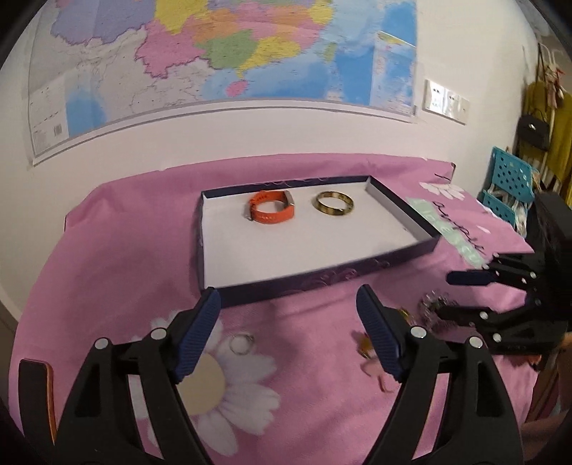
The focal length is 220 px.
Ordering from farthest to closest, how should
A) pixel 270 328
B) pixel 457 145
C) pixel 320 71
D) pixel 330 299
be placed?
pixel 457 145 → pixel 320 71 → pixel 330 299 → pixel 270 328

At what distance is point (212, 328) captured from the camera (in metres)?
0.10

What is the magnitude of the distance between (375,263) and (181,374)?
208mm

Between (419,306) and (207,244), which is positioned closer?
(419,306)

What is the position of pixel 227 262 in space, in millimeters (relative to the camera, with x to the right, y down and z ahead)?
(-66, 34, 236)

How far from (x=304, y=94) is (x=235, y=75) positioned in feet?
0.43

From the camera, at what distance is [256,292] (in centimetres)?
18.8

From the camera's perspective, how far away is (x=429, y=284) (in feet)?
0.71

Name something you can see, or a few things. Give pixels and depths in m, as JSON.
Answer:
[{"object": "tray", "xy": [404, 250], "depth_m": 0.226}]

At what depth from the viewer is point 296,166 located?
41.2 centimetres

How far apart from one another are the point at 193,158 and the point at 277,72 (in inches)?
8.66

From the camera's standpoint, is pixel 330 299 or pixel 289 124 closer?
pixel 330 299

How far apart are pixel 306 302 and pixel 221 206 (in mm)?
197

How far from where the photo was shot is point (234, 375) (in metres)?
0.14

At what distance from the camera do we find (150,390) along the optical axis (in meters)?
0.04

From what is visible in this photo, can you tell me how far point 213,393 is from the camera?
12.4 centimetres

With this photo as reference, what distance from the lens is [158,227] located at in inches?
11.06

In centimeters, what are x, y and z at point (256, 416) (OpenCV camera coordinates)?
(-2.2, 13.1, 11.3)
